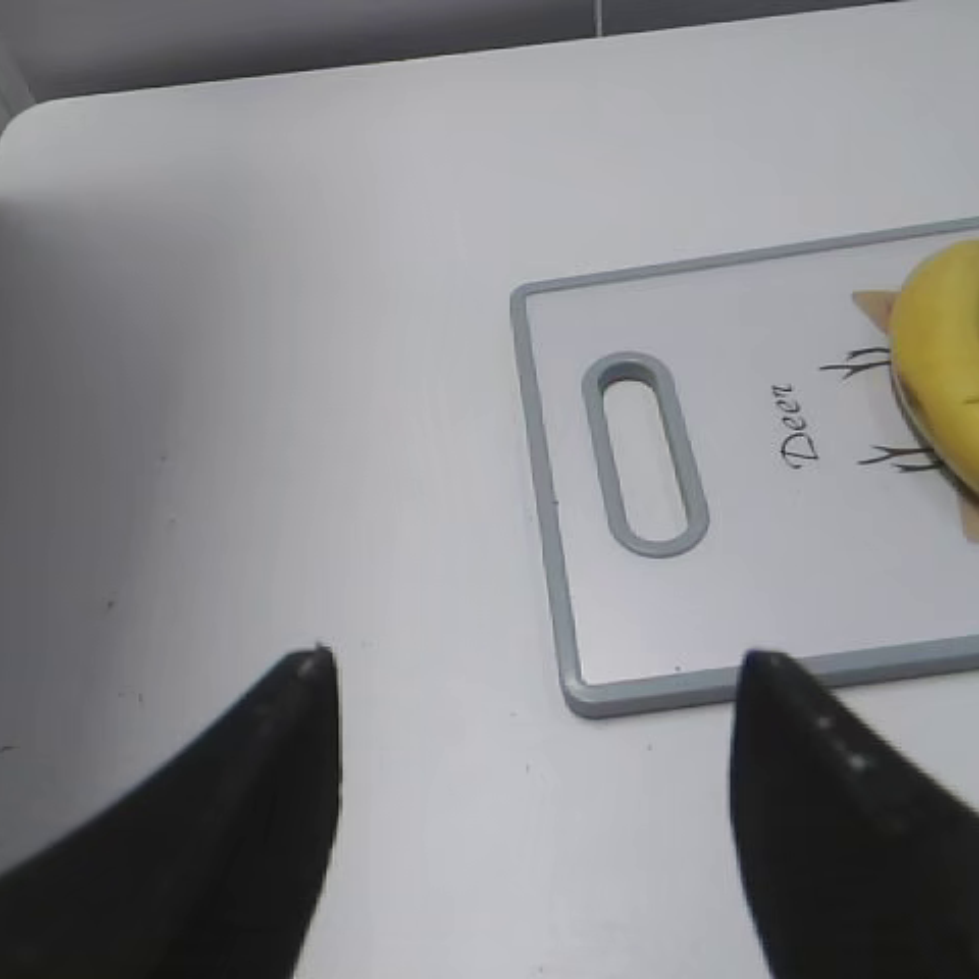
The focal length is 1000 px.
sideways move to the banana	16.5 centimetres right
the cutting board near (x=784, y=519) depth value	39.1 centimetres
L/R of the cutting board w.r.t. gripper	Right
